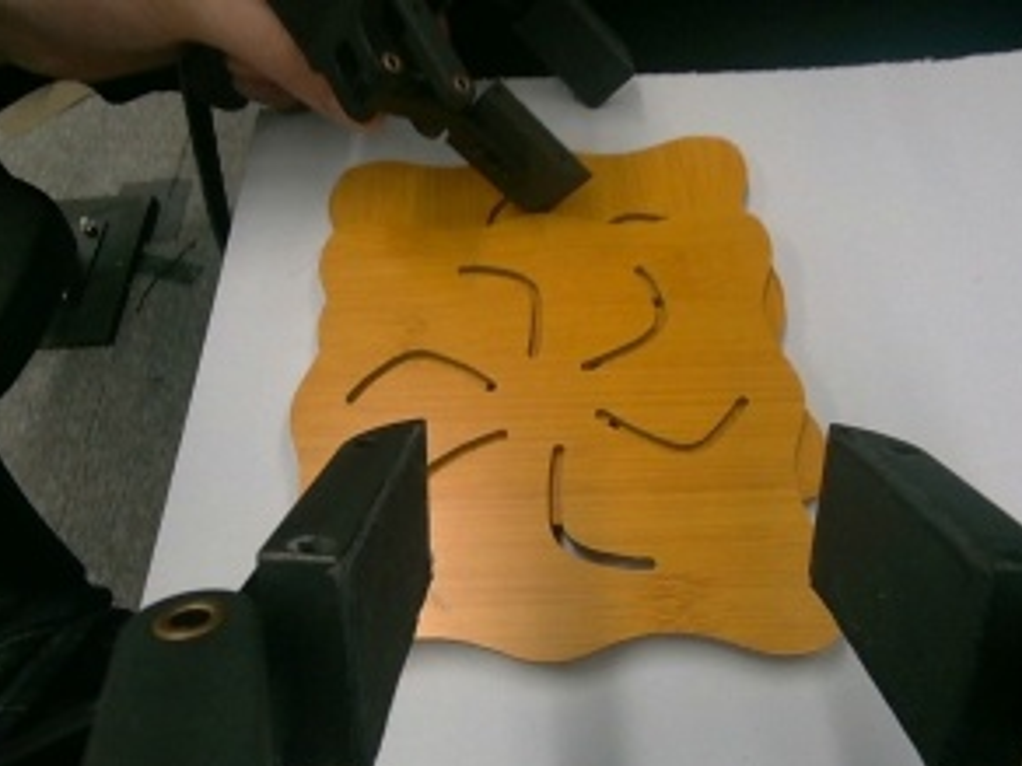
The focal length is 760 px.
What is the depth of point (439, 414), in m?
0.208
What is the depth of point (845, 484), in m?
0.097
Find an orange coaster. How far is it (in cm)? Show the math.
Pixel: (568, 330)
Endpoints: (292, 429), (798, 392)
Apparent span = √((798 - 292)² + (429 - 392)²) = 507 px
True span ≈ 13.8 cm
Depth = focal length × true span / apparent span = 760 × 13.8 / 507 = 20.7 cm
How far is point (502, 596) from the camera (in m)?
0.184
